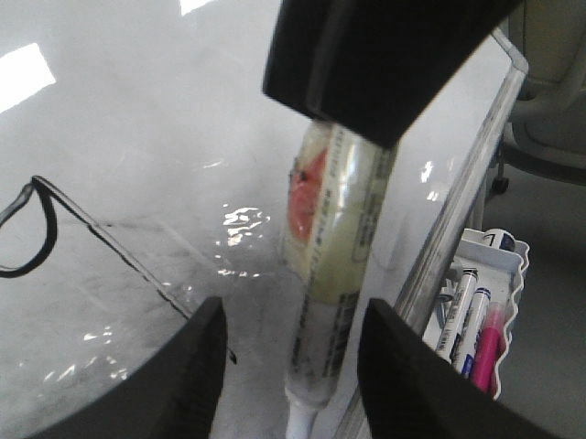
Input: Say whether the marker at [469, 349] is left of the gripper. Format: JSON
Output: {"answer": false}
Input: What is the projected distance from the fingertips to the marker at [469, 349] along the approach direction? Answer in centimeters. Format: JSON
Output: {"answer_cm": 23.1}
